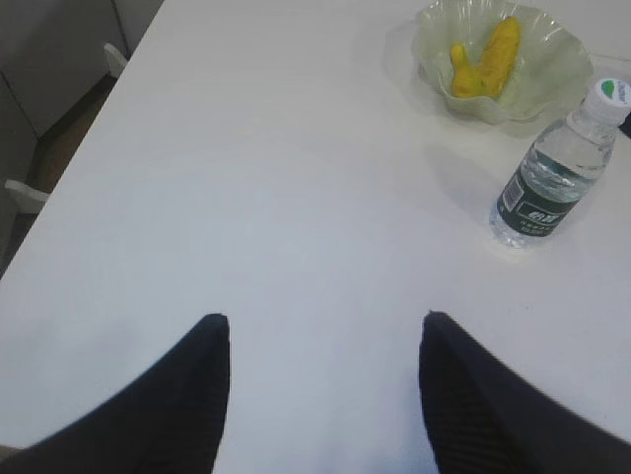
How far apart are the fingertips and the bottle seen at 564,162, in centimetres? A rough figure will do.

34 centimeters

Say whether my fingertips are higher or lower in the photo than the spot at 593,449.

higher

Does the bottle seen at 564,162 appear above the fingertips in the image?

yes

